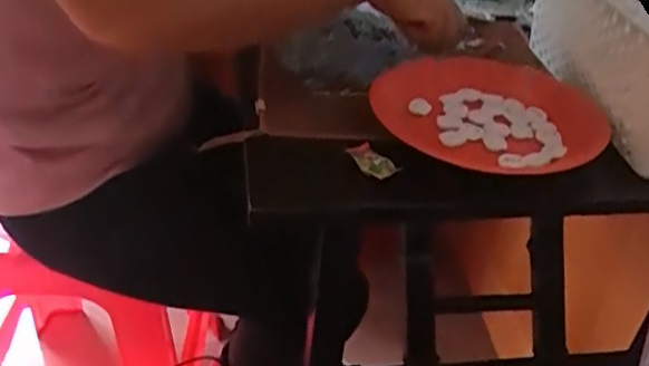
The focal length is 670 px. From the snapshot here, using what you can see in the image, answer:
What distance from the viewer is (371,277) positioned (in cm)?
83.4

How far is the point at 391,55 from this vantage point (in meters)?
0.669

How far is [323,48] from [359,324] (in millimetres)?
368

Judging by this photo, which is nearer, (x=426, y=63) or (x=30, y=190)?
(x=426, y=63)

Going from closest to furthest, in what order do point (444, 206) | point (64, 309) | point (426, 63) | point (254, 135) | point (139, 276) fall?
point (444, 206) < point (254, 135) < point (426, 63) < point (139, 276) < point (64, 309)

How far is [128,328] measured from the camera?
139.9cm

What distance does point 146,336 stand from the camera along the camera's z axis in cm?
143.7

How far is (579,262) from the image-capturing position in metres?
0.657

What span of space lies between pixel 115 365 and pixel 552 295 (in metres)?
1.119

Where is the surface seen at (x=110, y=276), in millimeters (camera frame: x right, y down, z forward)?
(-255, 111, 796)

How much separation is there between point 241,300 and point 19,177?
1.000 feet

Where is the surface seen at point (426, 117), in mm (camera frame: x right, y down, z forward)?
(92, -59, 598)

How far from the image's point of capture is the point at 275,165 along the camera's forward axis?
0.600 m

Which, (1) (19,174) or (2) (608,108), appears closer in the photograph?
(2) (608,108)

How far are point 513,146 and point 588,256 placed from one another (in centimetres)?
16.9

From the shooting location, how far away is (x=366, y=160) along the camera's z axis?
0.524 metres

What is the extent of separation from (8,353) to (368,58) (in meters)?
1.062

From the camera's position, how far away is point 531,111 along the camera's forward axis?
0.611 meters

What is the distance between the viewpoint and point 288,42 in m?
0.713

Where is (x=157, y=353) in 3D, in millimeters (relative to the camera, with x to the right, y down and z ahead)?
(-372, 379, 1485)

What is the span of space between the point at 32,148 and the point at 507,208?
485 millimetres

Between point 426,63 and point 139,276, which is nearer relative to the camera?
point 426,63

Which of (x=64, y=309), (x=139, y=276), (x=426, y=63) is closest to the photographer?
(x=426, y=63)
